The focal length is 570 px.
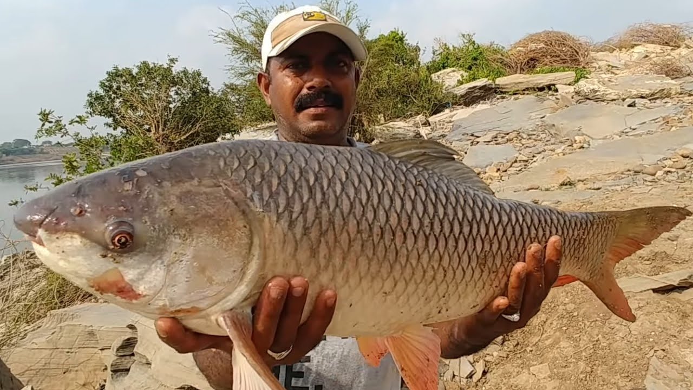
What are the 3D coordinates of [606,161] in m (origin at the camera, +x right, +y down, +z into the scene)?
(3.02, -0.39, 6.65)

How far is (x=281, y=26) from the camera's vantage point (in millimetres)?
2402

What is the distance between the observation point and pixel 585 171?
6.45m

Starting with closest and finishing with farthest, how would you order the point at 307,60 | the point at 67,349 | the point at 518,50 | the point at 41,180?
the point at 307,60 < the point at 67,349 < the point at 41,180 < the point at 518,50

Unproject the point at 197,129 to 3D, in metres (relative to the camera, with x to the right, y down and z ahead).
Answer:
(-2.57, -1.13, 9.91)

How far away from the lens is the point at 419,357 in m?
1.61

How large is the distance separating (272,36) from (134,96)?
25.2ft

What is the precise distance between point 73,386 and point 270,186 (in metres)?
4.09

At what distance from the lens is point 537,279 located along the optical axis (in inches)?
65.7

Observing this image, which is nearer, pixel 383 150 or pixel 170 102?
pixel 383 150

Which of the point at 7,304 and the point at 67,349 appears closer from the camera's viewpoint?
the point at 67,349

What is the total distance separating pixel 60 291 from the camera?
5.87m

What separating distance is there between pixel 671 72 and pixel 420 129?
5.32 metres

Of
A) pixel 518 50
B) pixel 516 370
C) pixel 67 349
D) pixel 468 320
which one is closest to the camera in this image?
pixel 468 320

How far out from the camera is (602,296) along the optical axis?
1.93 metres

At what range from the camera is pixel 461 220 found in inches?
59.2

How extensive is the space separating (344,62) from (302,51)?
0.61 ft

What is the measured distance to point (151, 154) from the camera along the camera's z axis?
8500 millimetres

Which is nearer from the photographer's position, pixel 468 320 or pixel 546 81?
pixel 468 320

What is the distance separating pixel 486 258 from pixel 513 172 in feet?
20.7

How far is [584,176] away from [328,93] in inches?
188

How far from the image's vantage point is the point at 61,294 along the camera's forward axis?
5.87m

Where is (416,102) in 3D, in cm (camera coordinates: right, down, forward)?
(167, -221, 1365)
